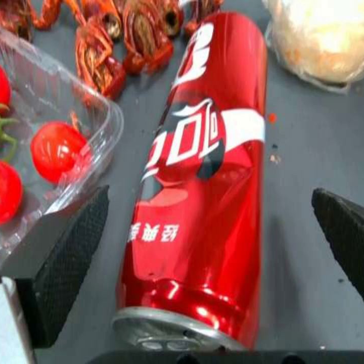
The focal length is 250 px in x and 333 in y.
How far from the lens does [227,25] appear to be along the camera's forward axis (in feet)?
0.465

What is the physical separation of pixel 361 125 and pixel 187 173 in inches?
6.18

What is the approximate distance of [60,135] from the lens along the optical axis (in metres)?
0.142

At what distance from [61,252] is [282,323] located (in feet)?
0.331

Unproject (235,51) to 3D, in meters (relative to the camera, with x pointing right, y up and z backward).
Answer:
(0.029, 0.053, -0.132)

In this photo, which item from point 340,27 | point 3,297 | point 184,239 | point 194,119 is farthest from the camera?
point 340,27

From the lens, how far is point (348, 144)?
171 millimetres

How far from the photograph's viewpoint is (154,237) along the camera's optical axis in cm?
8.9

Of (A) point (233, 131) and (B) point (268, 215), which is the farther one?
(B) point (268, 215)

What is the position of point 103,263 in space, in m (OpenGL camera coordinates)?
(-0.043, -0.033, -0.135)

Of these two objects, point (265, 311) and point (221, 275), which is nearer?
point (221, 275)

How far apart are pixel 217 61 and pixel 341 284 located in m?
0.109

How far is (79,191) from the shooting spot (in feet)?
0.434

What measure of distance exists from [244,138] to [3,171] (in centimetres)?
12.8

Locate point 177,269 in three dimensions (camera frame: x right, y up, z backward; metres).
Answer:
(-0.001, -0.022, -0.080)

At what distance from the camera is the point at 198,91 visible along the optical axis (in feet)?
0.401

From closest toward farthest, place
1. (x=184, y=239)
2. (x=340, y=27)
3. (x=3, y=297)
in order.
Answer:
(x=3, y=297) < (x=184, y=239) < (x=340, y=27)

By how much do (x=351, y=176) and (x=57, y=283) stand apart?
172 mm

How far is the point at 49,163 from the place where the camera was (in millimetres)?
139

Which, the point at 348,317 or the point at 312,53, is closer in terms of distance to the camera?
the point at 348,317

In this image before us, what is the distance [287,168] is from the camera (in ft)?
0.531

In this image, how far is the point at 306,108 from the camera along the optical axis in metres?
0.189

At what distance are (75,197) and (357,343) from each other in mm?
149
